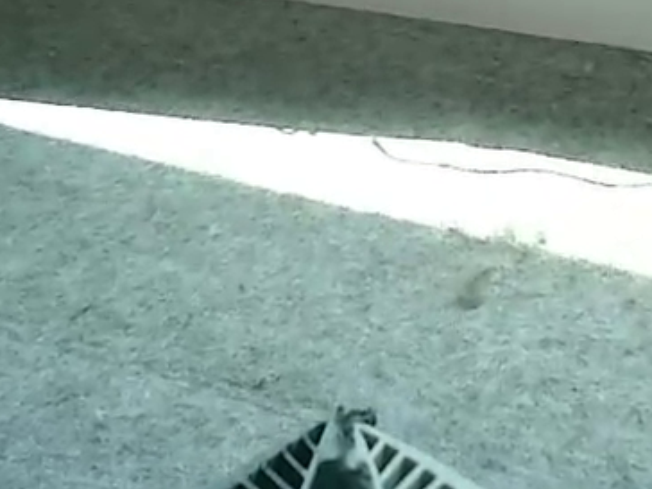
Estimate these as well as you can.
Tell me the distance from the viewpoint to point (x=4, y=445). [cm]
30.4cm from the camera.
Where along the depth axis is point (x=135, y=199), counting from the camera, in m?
Looks like 0.404m.
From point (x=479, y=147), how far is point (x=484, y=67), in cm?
My estimate is 7.7cm.
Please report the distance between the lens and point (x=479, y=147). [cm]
It's about 41.3cm away.
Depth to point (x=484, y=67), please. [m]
Point (x=484, y=67) sits about 0.468m away.
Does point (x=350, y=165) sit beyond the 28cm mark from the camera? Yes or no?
yes
